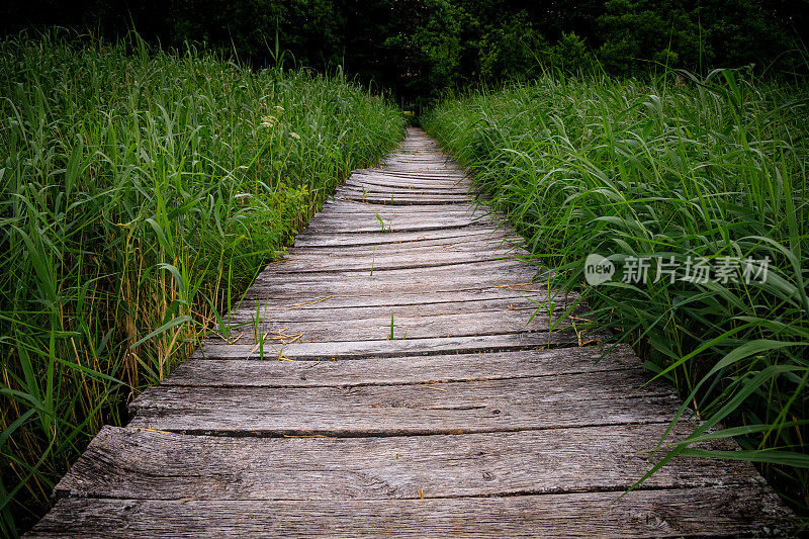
- the gray plank at (438,516) estimated length: 44.2 inches
- farther of the gray plank at (438,516) and the wooden boardwalk at (400,397): the wooden boardwalk
